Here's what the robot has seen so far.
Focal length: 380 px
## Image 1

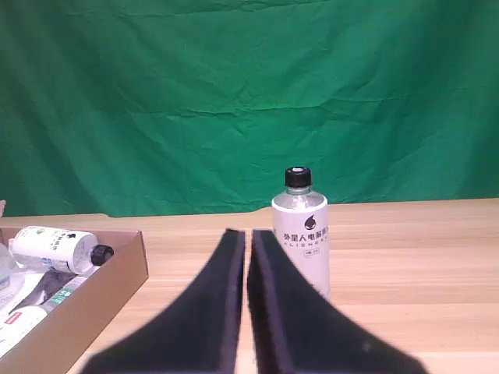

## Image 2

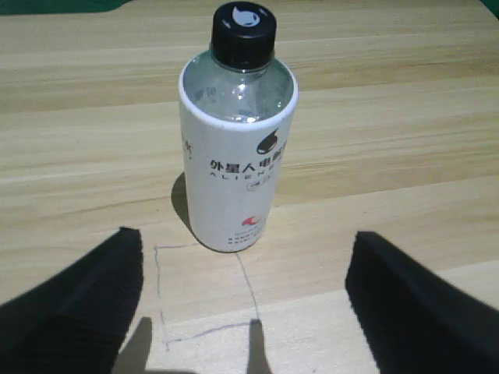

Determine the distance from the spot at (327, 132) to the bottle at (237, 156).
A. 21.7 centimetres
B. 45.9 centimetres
A
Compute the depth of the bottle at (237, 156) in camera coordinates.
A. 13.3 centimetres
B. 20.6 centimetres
B
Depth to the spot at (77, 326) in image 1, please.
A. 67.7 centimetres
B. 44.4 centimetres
B
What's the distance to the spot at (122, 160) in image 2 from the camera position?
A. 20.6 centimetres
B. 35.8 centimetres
B
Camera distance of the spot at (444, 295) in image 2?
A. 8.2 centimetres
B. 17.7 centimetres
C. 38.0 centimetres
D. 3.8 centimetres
A
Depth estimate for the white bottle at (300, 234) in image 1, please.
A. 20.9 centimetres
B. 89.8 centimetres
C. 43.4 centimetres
C
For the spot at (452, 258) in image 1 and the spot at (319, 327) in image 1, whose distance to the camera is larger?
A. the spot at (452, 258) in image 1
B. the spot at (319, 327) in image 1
A
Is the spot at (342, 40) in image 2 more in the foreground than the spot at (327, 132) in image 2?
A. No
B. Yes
A
